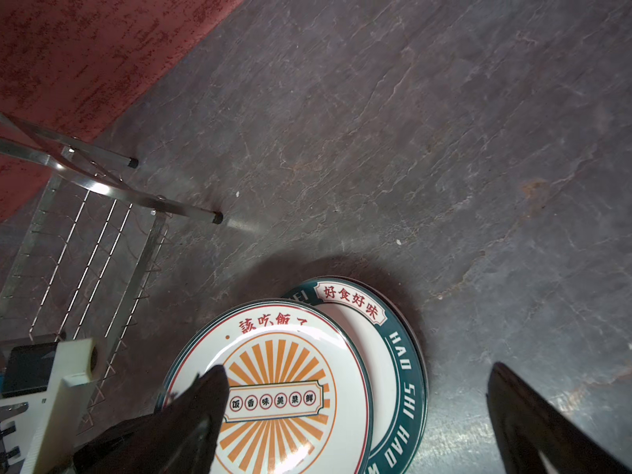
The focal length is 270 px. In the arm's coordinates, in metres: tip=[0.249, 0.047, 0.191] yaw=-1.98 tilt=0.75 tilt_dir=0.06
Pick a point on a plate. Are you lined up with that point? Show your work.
Plate: pixel (296, 425)
Spot straight below the gripper: (423, 321)
Offset right in the image ≈ -0.097 m
Offset up in the image ≈ -0.074 m
Image right, in the arm's axes = (cos(yaw), sin(yaw)) = (cos(-1.98), sin(-1.98)) = (-0.398, -0.917)
Image up, in the arm's axes = (-sin(yaw), cos(yaw)) = (0.917, -0.398)
Move = offset right · image right + offset up · image up = -0.097 · (-0.398, -0.917) + (-0.074) · (0.917, -0.398) = (-0.029, 0.118) m
New position = tip + move = (0.249, 0.047) + (-0.029, 0.118) = (0.220, 0.165) m
Distance to move = √((-0.029)² + 0.118²) = 0.122 m
Lined up (within 0.02 m)? 0.122 ≥ 0.02, so no
